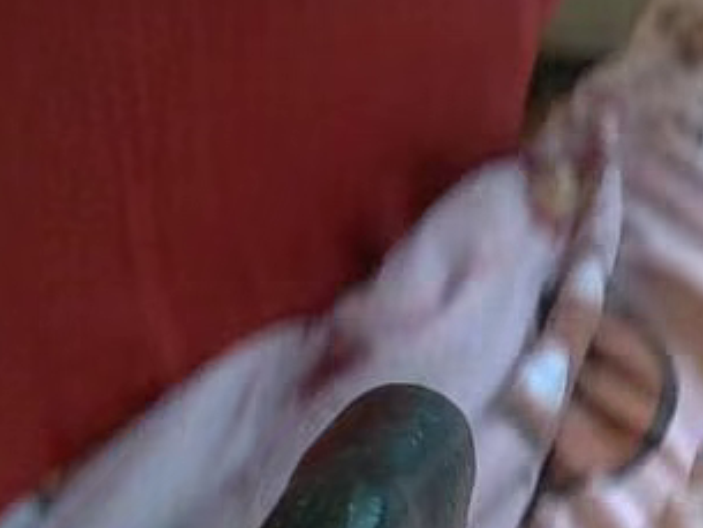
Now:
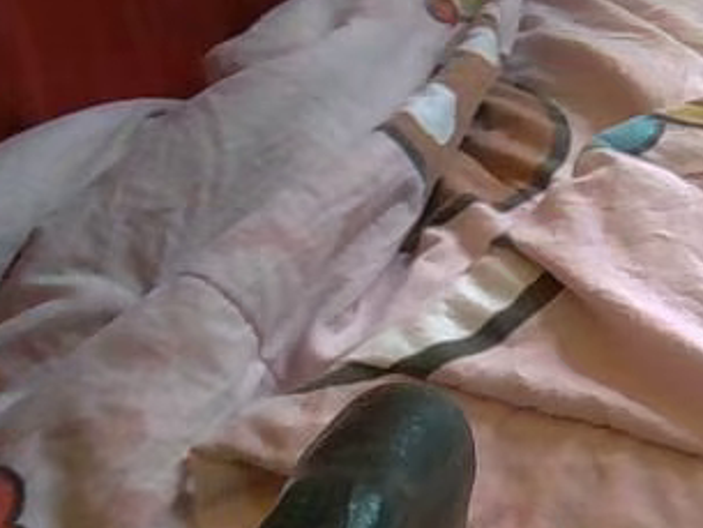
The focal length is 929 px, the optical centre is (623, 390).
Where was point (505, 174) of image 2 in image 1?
[617, 429]
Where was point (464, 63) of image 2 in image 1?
[572, 313]
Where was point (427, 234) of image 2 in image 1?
[542, 513]
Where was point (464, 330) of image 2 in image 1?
out of view
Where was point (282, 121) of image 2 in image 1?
hidden
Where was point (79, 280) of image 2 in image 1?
out of view
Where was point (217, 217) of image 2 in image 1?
out of view
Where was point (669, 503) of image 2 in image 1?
out of view
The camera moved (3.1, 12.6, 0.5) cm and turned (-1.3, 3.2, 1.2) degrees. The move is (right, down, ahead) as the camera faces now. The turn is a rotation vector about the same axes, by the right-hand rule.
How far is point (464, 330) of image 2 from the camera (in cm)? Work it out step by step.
In image 1: out of view, so can't triangulate
Depth ≈ 35.2 cm
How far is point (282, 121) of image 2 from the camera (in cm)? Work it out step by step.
In image 1: hidden, so can't triangulate
Depth ≈ 42.3 cm
